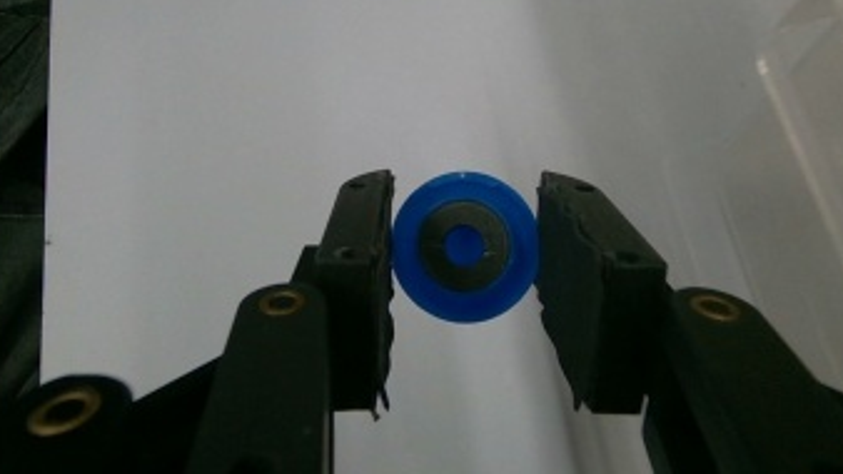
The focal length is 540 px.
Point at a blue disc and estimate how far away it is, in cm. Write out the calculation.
Pixel: (445, 243)
Edge pixels: (465, 173), (465, 320)
Size in the image = 320 - 173 = 147 px
Physical size ≈ 2.3 cm
Distance = focal length × physical size / size in the image = 540 × 2.3 / 147 = 8.4 cm
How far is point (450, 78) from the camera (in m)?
0.200
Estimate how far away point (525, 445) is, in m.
0.159
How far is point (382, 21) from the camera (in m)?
0.212
